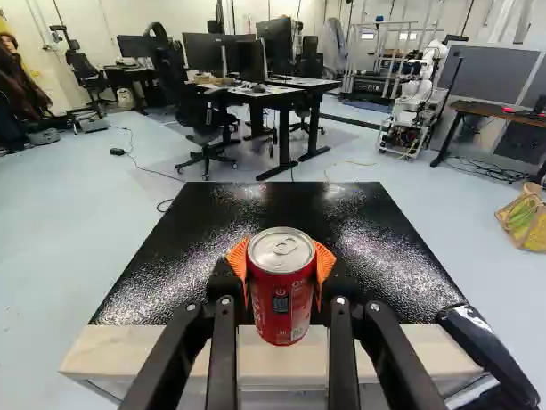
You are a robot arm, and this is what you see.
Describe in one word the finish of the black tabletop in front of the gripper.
Glossy
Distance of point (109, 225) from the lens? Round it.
About 1.6 metres
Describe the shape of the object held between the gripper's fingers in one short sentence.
It is cylindrical.
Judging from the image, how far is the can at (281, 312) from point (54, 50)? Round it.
About 6.5 metres
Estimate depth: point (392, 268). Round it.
About 0.3 metres
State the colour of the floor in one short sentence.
The floor is pale blue-grey.
